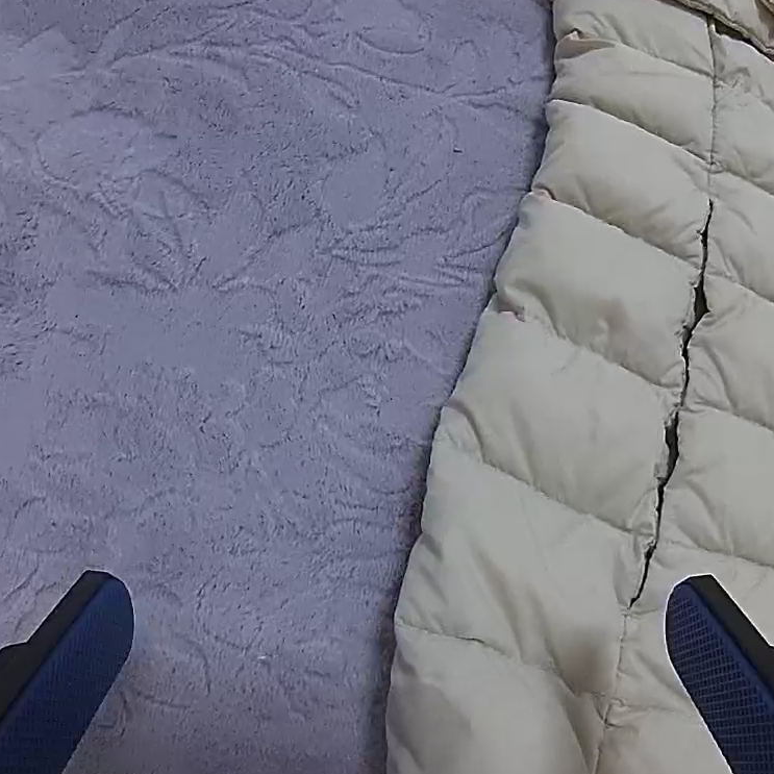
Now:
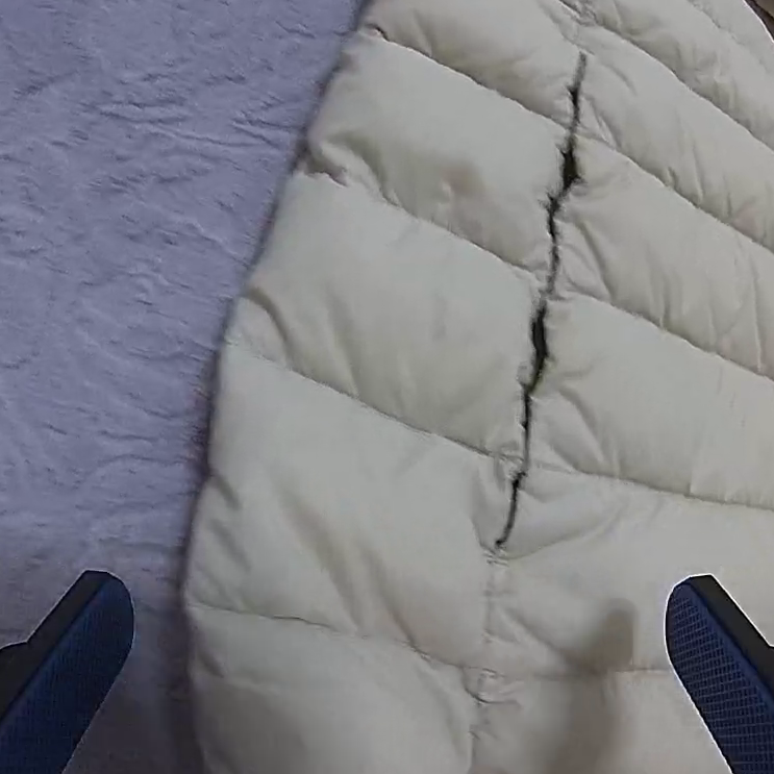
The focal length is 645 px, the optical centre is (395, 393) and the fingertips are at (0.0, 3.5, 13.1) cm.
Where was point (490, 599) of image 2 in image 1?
[622, 644]
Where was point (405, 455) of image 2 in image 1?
[564, 528]
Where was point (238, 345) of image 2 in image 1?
[443, 442]
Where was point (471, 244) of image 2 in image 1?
[620, 367]
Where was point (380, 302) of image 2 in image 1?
[550, 414]
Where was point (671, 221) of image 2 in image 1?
out of view
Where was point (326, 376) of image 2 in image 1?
[509, 468]
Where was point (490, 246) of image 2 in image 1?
[635, 369]
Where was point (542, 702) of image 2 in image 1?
[656, 729]
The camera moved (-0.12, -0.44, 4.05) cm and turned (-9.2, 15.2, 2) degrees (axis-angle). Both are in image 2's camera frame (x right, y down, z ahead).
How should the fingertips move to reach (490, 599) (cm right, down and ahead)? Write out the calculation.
Same point in image 1: (622, 644)
Lens distortion: too large to triangulate
Depth: about 11.9 cm
Right of the camera: about 1.8 cm
Down from the camera: about 4.0 cm
From the fingertips = (right, down, depth) - fingertips = (1.8, 4.0, 11.9) - (0.0, 3.5, 13.1) = (1.8, 0.5, -1.2) cm
Would the fingertips close on that exact spot? yes
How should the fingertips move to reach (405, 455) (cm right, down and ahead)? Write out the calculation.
Same point in image 1: (564, 528)
Lens distortion: too large to triangulate
Depth: about 12.2 cm
Right of the camera = (x - centre x) * depth / focal length = (405 - 395) * 12.2 / 645 = 0.2 cm
Down from the camera = (y - centre y) * depth / focal length = (455 - 393) * 12.2 / 645 = 1.2 cm
From the fingertips = (right, down, depth) - fingertips = (0.2, 1.2, 12.2) - (0.0, 3.5, 13.1) = (0.2, -2.3, -0.9) cm
Would the fingertips close on that exact spot? no
